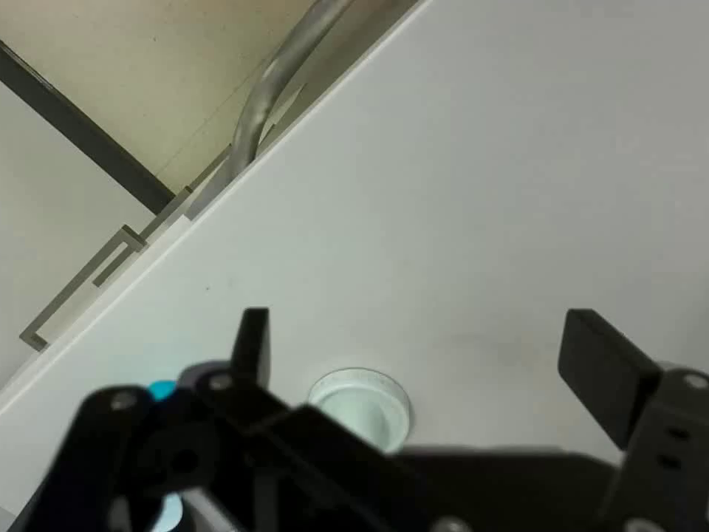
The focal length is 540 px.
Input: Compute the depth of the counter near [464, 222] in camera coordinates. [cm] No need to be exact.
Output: 44
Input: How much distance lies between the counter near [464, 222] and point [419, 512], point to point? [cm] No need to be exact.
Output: 38
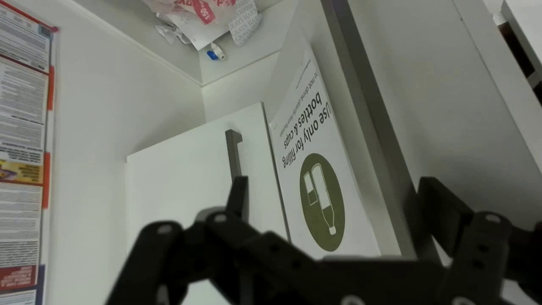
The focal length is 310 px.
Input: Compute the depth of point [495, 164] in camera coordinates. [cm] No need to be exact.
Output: 14
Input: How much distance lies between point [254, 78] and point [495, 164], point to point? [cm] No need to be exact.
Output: 80
